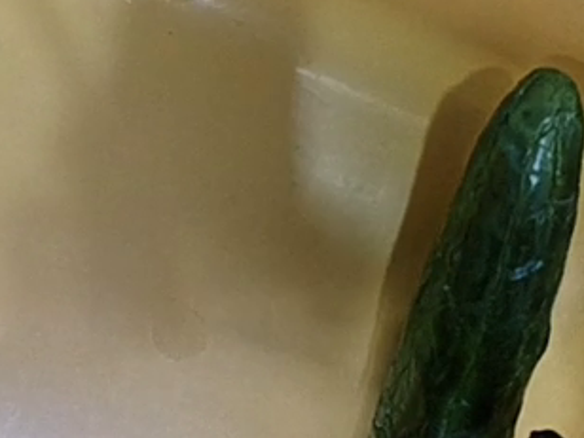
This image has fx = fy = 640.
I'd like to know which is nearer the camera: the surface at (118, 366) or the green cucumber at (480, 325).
green cucumber at (480, 325)
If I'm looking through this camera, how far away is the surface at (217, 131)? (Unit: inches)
4.9
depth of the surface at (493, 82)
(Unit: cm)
11.9
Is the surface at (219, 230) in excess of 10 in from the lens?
No
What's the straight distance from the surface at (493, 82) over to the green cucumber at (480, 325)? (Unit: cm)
4.8
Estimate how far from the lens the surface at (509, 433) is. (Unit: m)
0.113
